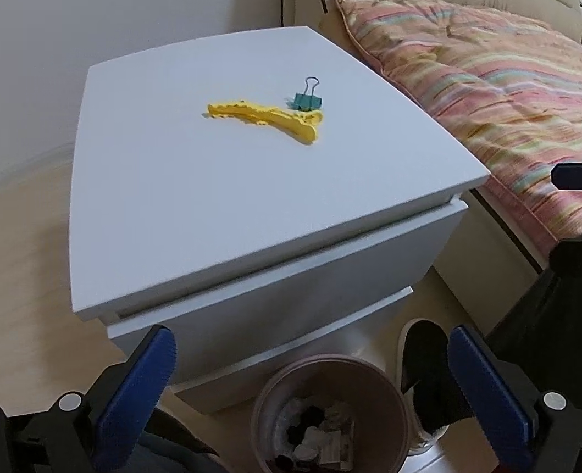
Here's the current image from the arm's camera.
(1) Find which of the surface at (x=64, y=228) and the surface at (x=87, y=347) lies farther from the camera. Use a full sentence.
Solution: In terms of distance to the camera, between the surface at (x=64, y=228) and the surface at (x=87, y=347) the larger belongs to the surface at (x=64, y=228).
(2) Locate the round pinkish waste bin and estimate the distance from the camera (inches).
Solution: (x=330, y=424), 20.7 in
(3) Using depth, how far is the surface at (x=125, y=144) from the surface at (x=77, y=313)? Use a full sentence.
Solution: The 3D distance between the surface at (x=125, y=144) and the surface at (x=77, y=313) comes to 6.2 in.
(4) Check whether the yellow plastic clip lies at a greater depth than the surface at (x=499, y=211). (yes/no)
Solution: No.
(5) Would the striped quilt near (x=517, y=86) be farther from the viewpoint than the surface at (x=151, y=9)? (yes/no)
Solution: No.
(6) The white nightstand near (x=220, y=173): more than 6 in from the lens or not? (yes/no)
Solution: Yes.
